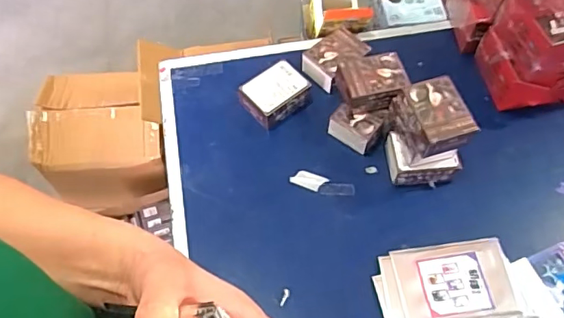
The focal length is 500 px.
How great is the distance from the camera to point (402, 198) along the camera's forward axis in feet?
2.501

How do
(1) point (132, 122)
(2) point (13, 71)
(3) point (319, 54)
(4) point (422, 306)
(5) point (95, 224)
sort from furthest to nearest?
(2) point (13, 71), (1) point (132, 122), (3) point (319, 54), (4) point (422, 306), (5) point (95, 224)

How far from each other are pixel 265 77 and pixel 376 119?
19.2 cm

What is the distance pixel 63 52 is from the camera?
80.60 inches

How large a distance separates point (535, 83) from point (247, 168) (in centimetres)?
46.1

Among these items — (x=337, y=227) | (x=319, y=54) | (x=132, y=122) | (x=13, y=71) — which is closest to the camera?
(x=337, y=227)

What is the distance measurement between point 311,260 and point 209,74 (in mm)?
383

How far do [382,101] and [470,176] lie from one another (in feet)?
0.600

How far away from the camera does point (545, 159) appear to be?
80.9 centimetres

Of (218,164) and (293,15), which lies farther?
(293,15)

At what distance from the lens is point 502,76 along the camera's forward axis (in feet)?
2.688

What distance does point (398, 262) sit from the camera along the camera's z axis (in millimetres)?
702

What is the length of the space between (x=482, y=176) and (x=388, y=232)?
0.606ft

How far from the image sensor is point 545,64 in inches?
29.21

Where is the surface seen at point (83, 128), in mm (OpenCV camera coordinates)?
(-550, -84, 1386)

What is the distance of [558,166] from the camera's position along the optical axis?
80.0cm

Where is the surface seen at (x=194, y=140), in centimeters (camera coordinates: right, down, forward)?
(-14.3, -2.9, 81.2)

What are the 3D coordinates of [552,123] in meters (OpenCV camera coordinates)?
(0.454, -0.059, 0.843)

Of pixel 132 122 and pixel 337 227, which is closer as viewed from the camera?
pixel 337 227

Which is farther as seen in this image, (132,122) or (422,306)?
(132,122)

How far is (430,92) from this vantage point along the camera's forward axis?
2.276ft

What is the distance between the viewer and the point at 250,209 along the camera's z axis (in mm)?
751

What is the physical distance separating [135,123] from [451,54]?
2.815 feet
